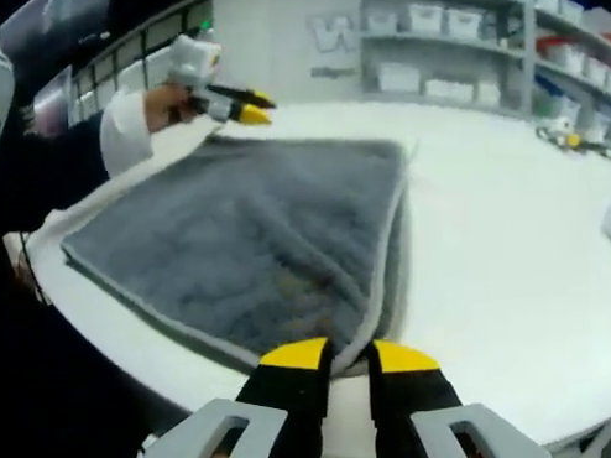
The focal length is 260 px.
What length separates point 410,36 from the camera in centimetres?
154.1

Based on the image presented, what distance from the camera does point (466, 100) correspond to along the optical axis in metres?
1.888

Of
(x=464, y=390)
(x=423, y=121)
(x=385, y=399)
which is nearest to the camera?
(x=385, y=399)

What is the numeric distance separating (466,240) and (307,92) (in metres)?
2.875

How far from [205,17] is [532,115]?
13.881 feet

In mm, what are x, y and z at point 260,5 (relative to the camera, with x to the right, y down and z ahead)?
(-598, -2398, 2058)

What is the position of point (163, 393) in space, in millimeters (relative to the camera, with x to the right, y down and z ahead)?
(-79, 87, 106)

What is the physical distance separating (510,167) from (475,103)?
2246 millimetres

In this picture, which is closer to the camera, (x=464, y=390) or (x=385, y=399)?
(x=385, y=399)

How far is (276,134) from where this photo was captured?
569 mm

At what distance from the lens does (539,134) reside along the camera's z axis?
1.778 ft

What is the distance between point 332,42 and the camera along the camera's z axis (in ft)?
7.388

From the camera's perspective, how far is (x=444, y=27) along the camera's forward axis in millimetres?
1411

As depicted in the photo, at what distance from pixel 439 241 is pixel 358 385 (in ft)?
0.440

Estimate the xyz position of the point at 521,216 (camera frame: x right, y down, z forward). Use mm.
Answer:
(224, -12, 207)

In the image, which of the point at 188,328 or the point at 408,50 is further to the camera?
the point at 408,50

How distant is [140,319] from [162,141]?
2.402 feet

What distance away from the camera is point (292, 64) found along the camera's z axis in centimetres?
247.7

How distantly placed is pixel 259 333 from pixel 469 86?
8.658ft

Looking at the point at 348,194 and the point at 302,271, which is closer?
the point at 302,271

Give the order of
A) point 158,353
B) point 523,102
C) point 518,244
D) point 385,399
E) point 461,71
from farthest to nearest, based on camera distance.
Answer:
point 461,71 > point 523,102 > point 518,244 > point 158,353 > point 385,399

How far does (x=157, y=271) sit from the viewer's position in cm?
18.3

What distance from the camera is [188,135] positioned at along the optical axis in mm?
707
